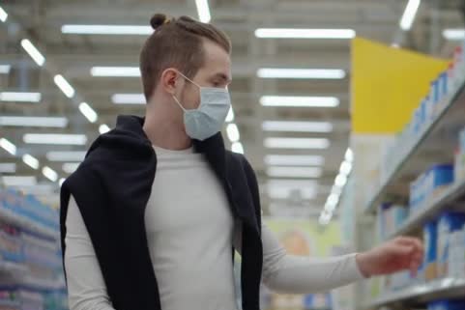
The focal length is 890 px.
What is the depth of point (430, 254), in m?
4.465
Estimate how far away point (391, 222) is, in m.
5.773
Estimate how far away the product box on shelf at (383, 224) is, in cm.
610.5
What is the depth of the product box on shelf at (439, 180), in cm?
423.4
